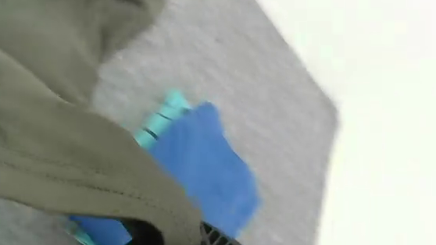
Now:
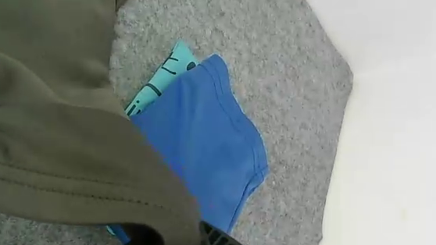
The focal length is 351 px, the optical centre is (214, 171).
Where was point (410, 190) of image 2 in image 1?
[397, 222]
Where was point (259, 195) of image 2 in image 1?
[252, 228]
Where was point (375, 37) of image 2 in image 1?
[357, 79]
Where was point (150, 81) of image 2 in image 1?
[147, 126]
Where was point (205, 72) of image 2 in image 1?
[198, 116]
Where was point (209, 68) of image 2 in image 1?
[201, 112]
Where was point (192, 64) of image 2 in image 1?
[186, 109]
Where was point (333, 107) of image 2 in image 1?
[321, 143]
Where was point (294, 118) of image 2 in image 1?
[283, 154]
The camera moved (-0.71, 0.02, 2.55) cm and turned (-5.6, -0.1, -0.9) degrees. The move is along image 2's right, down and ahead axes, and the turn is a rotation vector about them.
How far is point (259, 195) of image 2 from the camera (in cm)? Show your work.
In image 1: (252, 228)
Lens distortion: small
Without the rotation = (252, 228) rotated by (5.6, 0.1, 0.9) degrees = (252, 194)
Disparity in x = 252 − 259 = -7 px, too small to triangulate
Depth ≈ 43.7 cm
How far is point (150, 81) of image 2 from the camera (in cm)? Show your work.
In image 1: (147, 126)
Lens distortion: small
Without the rotation = (147, 126) rotated by (5.6, 0.1, 0.9) degrees = (147, 90)
Disparity in y = 90 − 81 = 9 px, too small to triangulate
Depth ≈ 30.2 cm
